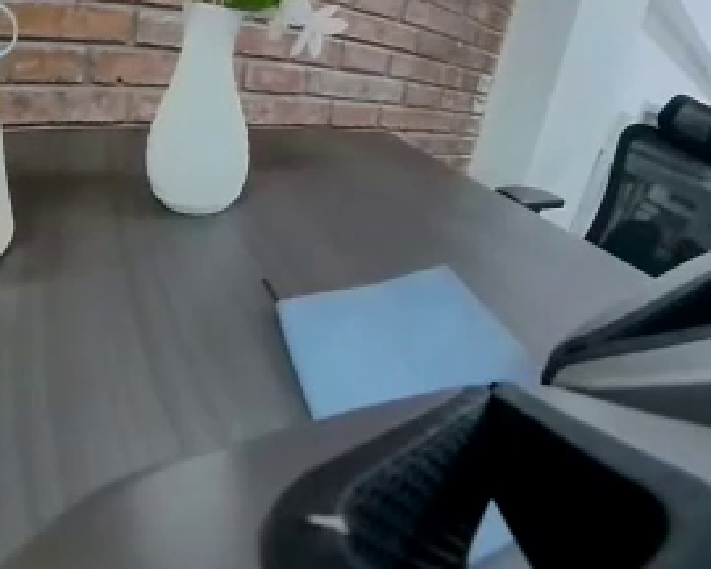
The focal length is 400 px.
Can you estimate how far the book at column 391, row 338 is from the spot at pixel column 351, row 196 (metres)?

0.274 m

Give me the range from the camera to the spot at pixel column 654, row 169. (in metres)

0.895 m

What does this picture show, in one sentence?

It shows my gripper over a dark tabletop with a flat light blue item and a white flower vase on it, in a room with a brick wall and a black office chair.

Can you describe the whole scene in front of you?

A flat light blue item, which looks like a notebook or folded cloth, lies on a dark wood-grain table, with my gripper's dark fingers in the foreground. Behind it stands a white vase holding white flowers and greenery, against a brick wall. A black mesh office chair is off to the right, and part of another white object shows at the left edge.

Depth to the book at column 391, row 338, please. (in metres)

0.304 m

